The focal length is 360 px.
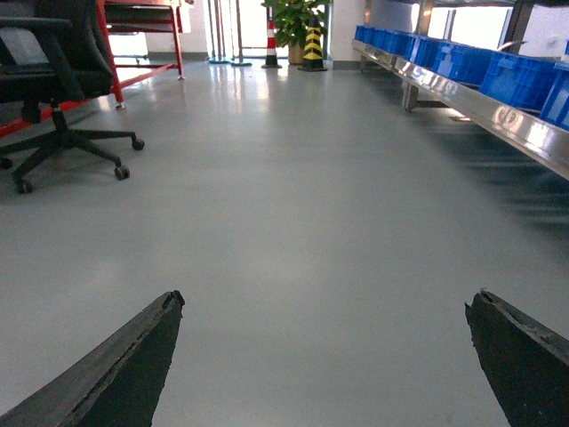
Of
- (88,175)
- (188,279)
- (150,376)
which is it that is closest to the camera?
(150,376)

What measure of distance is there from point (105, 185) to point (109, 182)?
0.025 m

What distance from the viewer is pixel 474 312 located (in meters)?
0.097

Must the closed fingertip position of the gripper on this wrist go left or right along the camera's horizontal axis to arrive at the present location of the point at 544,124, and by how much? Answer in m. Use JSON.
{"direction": "right", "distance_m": 0.725}

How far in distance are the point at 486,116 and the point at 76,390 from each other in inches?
59.86

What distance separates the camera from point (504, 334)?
0.083 metres

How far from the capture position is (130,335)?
8.1 cm

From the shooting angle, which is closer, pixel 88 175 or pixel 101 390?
pixel 101 390

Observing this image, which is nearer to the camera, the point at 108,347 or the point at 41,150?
the point at 108,347

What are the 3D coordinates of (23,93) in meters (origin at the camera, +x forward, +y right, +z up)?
(1.283, -0.964, 0.464)

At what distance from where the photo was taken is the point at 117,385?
7.4cm

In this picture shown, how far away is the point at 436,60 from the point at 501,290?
1.324 metres

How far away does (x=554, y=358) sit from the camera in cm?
7.0

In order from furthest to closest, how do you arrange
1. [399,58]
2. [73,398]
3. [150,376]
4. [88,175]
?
1. [399,58]
2. [88,175]
3. [150,376]
4. [73,398]

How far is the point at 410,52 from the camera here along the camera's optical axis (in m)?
2.177

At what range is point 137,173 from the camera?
1632 mm

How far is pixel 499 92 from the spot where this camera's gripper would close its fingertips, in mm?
1548

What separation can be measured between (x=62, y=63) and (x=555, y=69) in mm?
1661

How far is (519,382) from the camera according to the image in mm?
80

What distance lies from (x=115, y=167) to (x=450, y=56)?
167.2 centimetres

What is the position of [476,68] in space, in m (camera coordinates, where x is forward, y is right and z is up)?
(1.557, 0.819, 0.677)

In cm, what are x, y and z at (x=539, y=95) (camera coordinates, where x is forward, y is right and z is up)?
(119.0, 83.5, 42.5)

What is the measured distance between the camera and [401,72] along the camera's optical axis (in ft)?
7.481

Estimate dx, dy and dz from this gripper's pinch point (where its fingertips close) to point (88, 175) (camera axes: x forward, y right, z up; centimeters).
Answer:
(151.3, -92.7, 23.3)

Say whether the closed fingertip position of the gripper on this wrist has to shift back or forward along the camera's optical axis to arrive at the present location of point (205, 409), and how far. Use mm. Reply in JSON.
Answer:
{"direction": "forward", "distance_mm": 574}

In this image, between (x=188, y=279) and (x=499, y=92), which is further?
(x=499, y=92)

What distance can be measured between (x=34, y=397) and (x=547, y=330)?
0.344 ft
